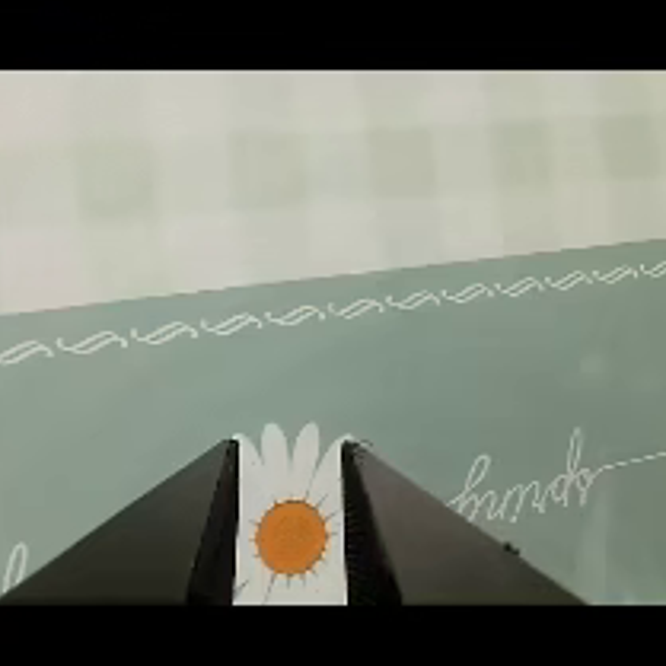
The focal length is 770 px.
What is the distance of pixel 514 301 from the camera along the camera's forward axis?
1.489ft

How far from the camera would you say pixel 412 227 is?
1.418ft

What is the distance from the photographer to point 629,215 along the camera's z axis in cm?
48.9

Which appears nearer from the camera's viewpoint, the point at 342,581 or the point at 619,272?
the point at 342,581

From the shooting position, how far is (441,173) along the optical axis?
0.441m

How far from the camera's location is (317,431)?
40.2cm

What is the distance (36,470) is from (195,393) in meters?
0.083

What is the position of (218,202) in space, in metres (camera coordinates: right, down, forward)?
(-0.059, -0.067, 0.391)

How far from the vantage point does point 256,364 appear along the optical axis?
393mm

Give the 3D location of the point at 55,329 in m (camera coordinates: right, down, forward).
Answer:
(-0.131, -0.002, 0.358)

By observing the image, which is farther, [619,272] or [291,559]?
[619,272]

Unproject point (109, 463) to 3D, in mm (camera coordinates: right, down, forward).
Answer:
(-107, 63, 362)

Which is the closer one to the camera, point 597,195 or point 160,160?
point 160,160

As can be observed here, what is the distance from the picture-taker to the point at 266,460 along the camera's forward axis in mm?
391

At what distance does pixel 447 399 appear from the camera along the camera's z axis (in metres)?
0.432

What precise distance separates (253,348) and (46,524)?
0.131 m

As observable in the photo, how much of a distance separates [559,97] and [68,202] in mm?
297

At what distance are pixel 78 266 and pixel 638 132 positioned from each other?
1.164 feet

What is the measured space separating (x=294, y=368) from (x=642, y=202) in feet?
0.837

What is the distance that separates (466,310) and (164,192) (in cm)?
18.1

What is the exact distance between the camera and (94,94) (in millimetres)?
371
